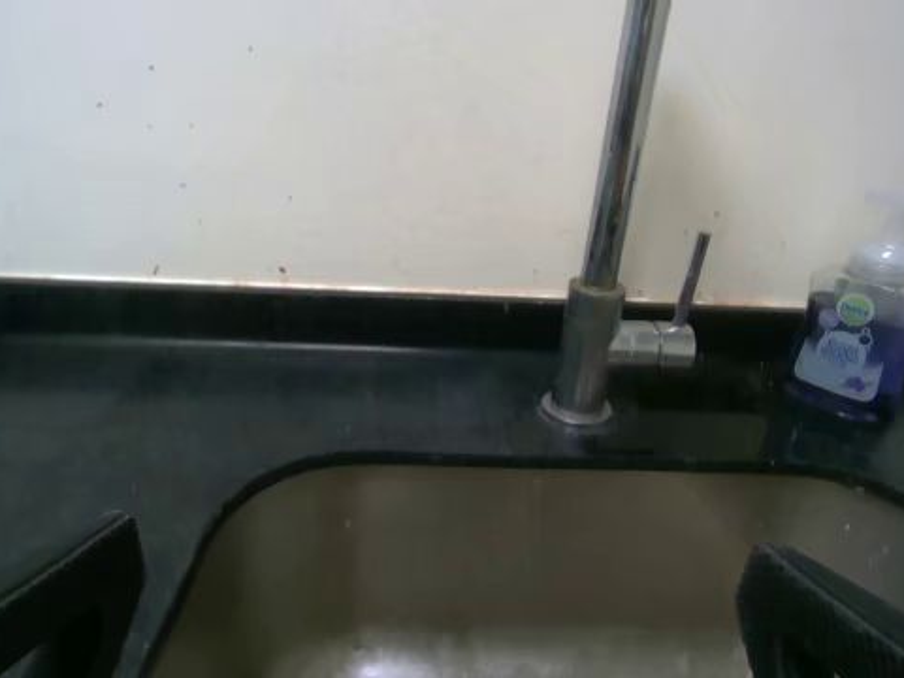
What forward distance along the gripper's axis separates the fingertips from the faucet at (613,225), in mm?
237 mm.

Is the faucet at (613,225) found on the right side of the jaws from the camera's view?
Yep.

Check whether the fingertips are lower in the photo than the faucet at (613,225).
Yep.

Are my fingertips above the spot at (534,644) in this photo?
Yep.

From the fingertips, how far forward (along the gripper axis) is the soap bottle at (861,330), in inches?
9.5 in.

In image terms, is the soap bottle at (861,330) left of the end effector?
Nope.

